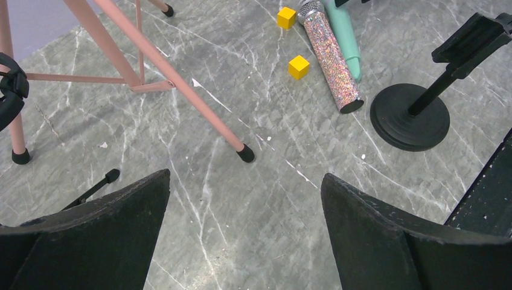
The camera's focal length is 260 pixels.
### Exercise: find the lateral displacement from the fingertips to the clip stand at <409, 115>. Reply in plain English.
23.7 centimeters to the right, roughly.

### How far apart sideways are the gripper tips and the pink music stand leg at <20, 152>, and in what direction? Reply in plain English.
Probably 34.1 centimeters to the left.

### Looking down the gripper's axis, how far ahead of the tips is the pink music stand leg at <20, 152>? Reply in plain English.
14.8 centimeters from the fingertips.

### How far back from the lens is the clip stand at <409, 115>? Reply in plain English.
I'd say 39.1 centimeters.

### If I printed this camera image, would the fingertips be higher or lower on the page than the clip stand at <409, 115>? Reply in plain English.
In the camera image, the fingertips appear lower than the clip stand at <409, 115>.

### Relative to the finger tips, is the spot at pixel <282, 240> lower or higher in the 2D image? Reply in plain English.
The spot at pixel <282, 240> is lower in the 2D image.

